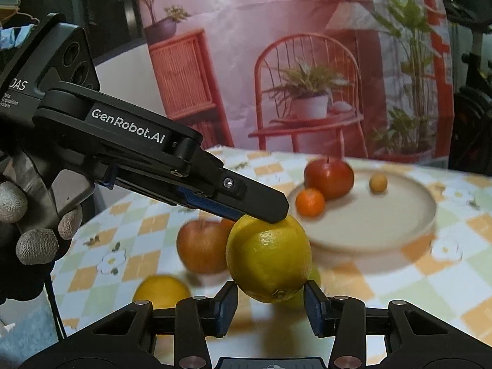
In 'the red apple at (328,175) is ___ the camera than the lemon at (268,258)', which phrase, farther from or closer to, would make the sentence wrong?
closer to
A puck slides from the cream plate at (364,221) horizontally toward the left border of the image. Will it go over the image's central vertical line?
yes
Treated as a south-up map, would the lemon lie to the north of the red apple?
yes
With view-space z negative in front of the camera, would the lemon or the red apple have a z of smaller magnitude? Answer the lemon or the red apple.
the lemon
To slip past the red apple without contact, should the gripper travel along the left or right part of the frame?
left
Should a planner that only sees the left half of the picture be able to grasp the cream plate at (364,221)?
no
